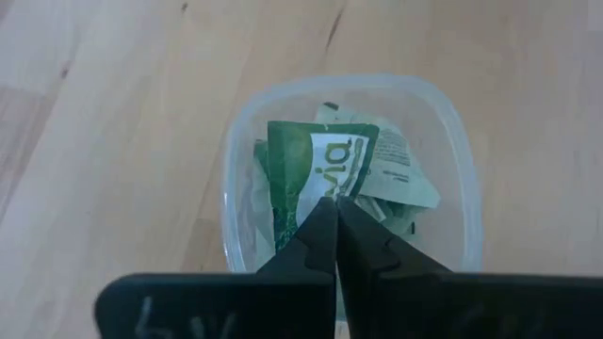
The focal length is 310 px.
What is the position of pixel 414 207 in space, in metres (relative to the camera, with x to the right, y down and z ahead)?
(0.044, 0.015, 0.117)

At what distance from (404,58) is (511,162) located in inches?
3.17

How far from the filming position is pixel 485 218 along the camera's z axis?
6.14 inches

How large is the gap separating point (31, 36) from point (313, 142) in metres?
0.18

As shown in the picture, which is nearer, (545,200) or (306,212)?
(306,212)

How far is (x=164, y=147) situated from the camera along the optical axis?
15.8 cm

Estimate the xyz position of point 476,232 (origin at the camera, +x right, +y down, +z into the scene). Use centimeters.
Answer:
(9.0, 3.2, 15.5)

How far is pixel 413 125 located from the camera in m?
0.16

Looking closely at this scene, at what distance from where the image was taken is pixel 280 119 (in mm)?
160

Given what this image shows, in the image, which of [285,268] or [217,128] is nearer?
[285,268]

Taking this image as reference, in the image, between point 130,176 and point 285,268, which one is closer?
point 285,268

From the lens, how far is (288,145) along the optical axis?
11.2 cm

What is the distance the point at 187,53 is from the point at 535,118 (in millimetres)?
196

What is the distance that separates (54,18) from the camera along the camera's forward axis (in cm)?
17.0

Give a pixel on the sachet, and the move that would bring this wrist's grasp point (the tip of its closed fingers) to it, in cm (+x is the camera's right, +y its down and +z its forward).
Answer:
[328,193], offset (-0.1, -1.0, -0.2)

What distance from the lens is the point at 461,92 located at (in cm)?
16.9

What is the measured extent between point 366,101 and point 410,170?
61 millimetres

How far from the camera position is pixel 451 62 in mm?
172
